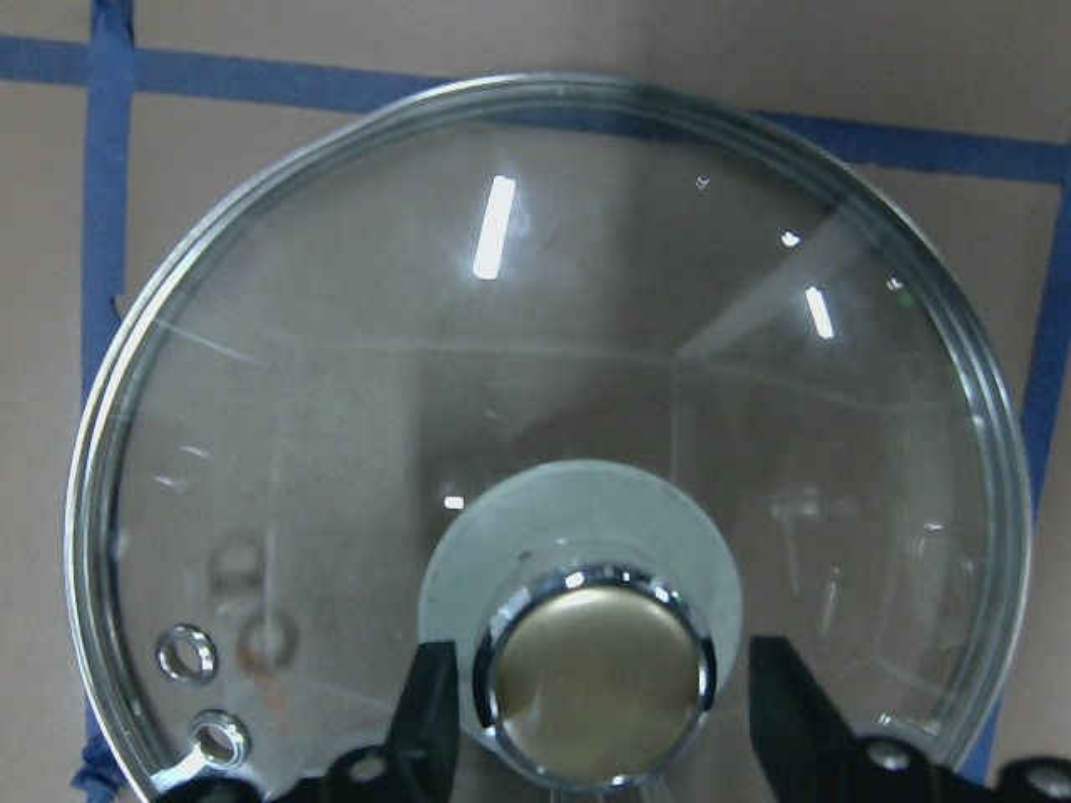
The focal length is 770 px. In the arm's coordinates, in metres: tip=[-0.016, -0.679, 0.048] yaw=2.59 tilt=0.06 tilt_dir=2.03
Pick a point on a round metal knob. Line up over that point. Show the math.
Round metal knob: at (591, 661)
Where the gripper would land: (599, 681)
Error right in the image ≈ -0.003 m
Error up in the image ≈ 0.013 m
Image right, in the arm's axes = (cos(yaw), sin(yaw)) = (cos(2.59), sin(2.59)) = (-0.852, 0.524)
Image up, in the arm's axes = (-sin(yaw), cos(yaw)) = (-0.524, -0.852)
Move = error right × image right + error up × image up = -0.003 × (-0.852, 0.524) + 0.013 × (-0.524, -0.852) = (-0.004, -0.013) m
Target = tip + move = (-0.016, -0.679) + (-0.004, -0.013) = (-0.020, -0.692) m
Distance to move = √((-0.004)² + (-0.013)²) = 0.014 m
Lined up to begin with (within 0.02 m)? 0.014 < 0.02, so yes
